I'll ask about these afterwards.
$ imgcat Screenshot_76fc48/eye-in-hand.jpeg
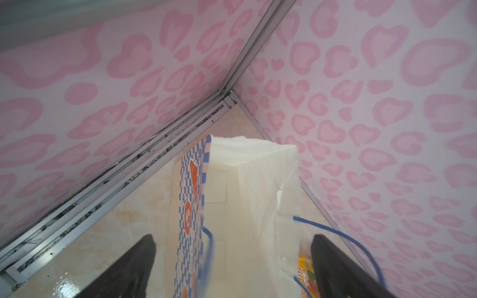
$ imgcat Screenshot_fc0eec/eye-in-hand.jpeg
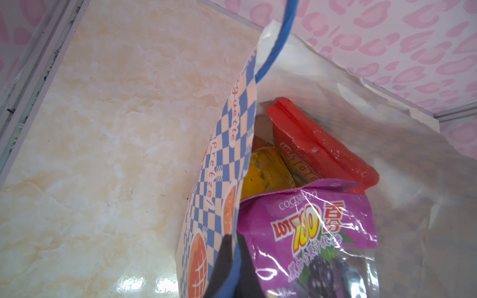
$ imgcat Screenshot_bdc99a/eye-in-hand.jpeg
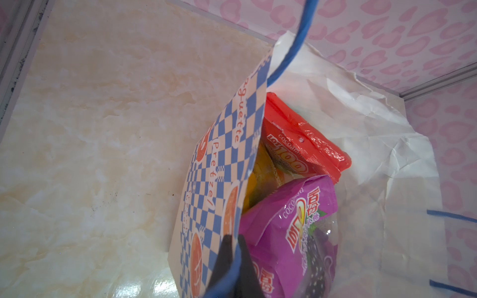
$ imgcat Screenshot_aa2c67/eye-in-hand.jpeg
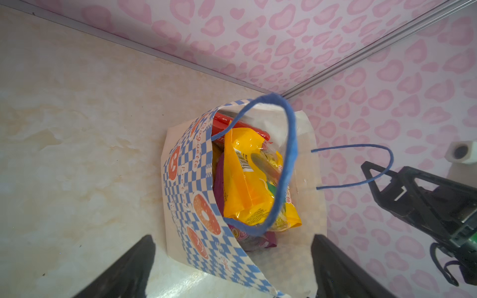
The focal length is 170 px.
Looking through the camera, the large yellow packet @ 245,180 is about two hundred nineteen millimetres away.
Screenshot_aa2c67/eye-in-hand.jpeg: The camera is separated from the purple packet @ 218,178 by two hundred sixty-three millimetres.
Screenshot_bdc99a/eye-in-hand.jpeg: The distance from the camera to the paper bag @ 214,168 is one hundred twenty-three millimetres.
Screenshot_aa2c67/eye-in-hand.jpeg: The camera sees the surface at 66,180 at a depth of two hundred eighty-four millimetres.
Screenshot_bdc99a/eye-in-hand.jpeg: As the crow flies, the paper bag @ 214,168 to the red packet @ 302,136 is one hundred twenty-two millimetres.
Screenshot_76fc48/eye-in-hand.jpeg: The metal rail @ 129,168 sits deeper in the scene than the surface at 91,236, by eighty-eight millimetres.
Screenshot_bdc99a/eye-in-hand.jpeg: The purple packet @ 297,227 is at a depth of one hundred forty-two millimetres.
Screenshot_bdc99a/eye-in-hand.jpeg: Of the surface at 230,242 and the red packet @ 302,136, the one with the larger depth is the red packet @ 302,136.
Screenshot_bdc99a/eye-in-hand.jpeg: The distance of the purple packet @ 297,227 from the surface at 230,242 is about eighty-two millimetres.
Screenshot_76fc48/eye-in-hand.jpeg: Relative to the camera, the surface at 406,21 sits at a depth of two hundred sixty-four millimetres.
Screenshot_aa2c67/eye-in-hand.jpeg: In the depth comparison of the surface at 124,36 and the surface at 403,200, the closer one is the surface at 403,200.
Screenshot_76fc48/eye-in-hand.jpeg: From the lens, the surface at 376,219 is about five hundred twenty-eight millimetres away.
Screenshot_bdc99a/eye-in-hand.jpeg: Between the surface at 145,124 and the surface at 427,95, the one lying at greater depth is the surface at 427,95.
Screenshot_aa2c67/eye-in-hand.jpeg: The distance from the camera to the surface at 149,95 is four hundred twelve millimetres.
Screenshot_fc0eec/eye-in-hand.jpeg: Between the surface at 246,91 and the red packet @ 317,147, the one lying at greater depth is the red packet @ 317,147.
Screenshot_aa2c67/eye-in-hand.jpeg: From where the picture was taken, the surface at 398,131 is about six hundred four millimetres away.
